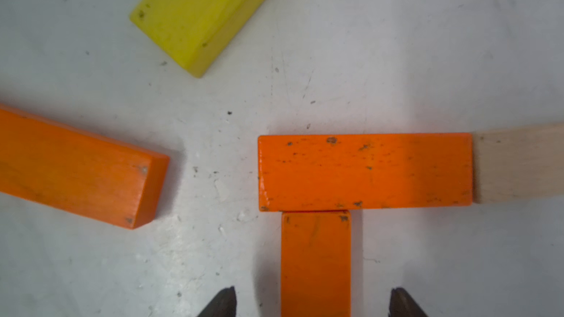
The estimated length of the long orange block near 354,171 is 3.4 inches.
The segment joining the long orange block near 354,171 and the orange bar near 81,172 has a length of 4.0 inches.
